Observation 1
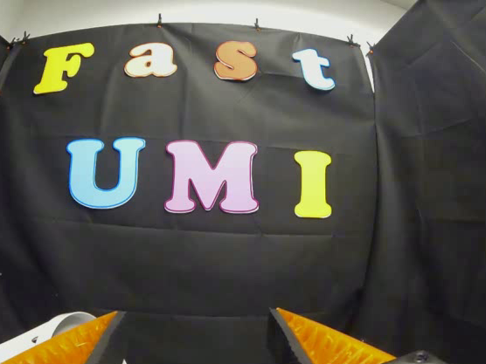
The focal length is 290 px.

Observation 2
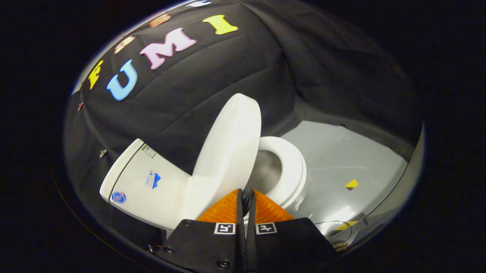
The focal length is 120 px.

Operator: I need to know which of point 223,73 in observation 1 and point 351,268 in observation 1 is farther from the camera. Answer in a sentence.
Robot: Of the pair point 223,73 in observation 1 and point 351,268 in observation 1, the one farther out is point 223,73 in observation 1.
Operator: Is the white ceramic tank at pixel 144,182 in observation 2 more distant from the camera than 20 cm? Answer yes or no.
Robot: Yes.
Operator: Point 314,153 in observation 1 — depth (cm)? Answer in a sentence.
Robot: The z-distance from the camera to point 314,153 in observation 1 is 118.3 cm.
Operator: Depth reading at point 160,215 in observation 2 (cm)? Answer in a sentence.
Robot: Point 160,215 in observation 2 has a depth from the camera of 23.0 cm.
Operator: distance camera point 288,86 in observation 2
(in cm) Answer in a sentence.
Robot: The camera sees point 288,86 in observation 2 at a depth of 80.4 cm.
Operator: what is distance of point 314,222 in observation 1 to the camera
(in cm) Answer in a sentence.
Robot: From the lens, point 314,222 in observation 1 is about 108.5 cm away.
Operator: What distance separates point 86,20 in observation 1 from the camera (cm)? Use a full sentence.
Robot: The camera's distance to point 86,20 in observation 1 comes out to 127.0 cm.
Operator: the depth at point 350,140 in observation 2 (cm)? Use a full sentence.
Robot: The camera's distance to point 350,140 in observation 2 comes out to 47.6 cm.
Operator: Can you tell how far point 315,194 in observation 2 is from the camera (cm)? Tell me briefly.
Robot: Point 315,194 in observation 2 sits 39.9 cm from the camera.
